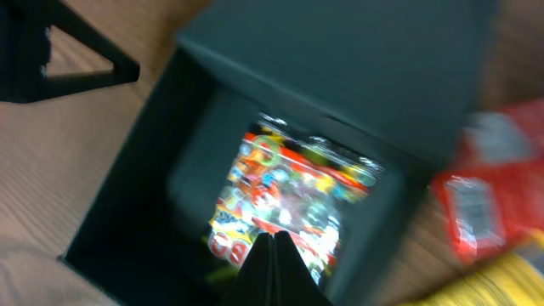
The depth of the packet seen at (x=285, y=195) is 229 mm.
The camera depth at pixel (x=100, y=180) is 287 mm.
The camera sees pixel (x=526, y=216) at a depth of 186 mm.
Looking at pixel (x=330, y=244) and pixel (x=34, y=83), what sits nearer the lens is pixel (x=34, y=83).
The camera depth at pixel (x=102, y=29) is 304 mm.
From the lens, pixel (x=283, y=24) is about 203 mm away.
The distance separating pixel (x=526, y=216) and the packet seen at (x=285, y=195) is roughly 168 mm.
Pixel (x=127, y=89) is at a depth of 291 mm.
